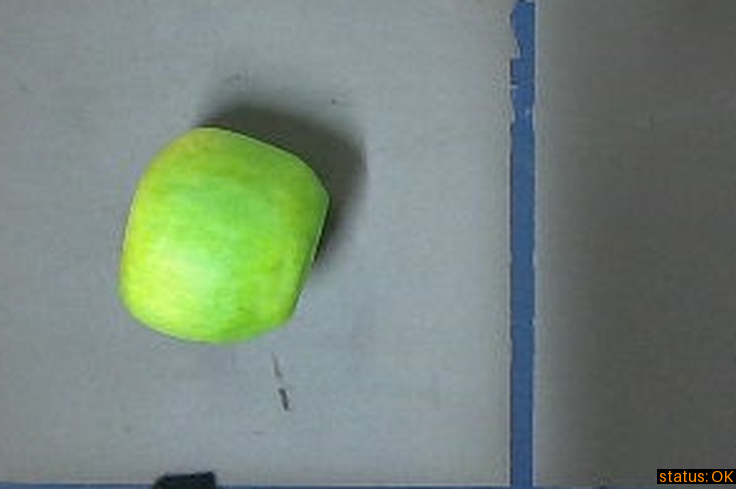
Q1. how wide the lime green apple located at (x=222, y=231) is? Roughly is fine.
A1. Around 7 cm, I'd say.

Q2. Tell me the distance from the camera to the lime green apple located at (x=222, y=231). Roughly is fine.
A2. Approximately 41 cm.

